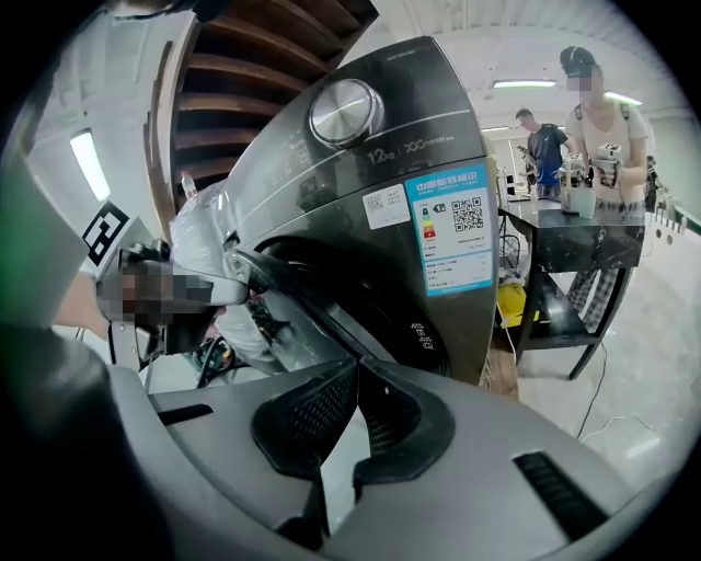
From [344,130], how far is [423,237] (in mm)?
113

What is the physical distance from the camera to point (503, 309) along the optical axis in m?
0.624

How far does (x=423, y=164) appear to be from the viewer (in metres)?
0.112

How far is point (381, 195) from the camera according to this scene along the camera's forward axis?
13.6 centimetres

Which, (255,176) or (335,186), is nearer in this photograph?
(335,186)

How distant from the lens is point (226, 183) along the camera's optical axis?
23.4 cm

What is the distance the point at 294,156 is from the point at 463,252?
19.9cm

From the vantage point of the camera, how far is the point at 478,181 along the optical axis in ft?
0.335

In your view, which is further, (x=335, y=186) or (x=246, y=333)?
(x=246, y=333)

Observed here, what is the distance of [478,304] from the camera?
0.147 m

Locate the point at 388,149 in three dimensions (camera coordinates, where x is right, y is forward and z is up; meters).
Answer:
(0.024, 0.116, 0.109)

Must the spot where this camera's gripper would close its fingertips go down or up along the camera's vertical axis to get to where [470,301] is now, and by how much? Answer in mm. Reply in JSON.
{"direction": "up", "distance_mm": 31}

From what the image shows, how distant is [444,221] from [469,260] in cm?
4.2

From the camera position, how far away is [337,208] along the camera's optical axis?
159mm

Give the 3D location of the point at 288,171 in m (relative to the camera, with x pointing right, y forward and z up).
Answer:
(-0.081, 0.162, 0.125)

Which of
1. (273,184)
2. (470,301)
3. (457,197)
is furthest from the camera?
(273,184)

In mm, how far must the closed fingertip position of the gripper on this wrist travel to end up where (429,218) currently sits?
127

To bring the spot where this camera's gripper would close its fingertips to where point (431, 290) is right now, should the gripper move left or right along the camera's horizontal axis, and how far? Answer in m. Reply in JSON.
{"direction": "right", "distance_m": 0.079}

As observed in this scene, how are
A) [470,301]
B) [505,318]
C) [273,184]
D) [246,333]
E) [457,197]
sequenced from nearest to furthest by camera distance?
[457,197] < [470,301] < [273,184] < [505,318] < [246,333]

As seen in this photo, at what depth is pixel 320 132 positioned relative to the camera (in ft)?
0.379

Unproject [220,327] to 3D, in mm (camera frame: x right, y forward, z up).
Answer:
(-817, 787, -277)

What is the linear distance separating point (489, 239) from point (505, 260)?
3.199 ft

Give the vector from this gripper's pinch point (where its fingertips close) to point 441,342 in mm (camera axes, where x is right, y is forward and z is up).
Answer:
(110, 81, -25)

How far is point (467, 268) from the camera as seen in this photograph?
0.445 feet

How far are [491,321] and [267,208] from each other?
0.313 m

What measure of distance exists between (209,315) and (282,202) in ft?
0.507

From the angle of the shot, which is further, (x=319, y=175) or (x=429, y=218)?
(x=319, y=175)
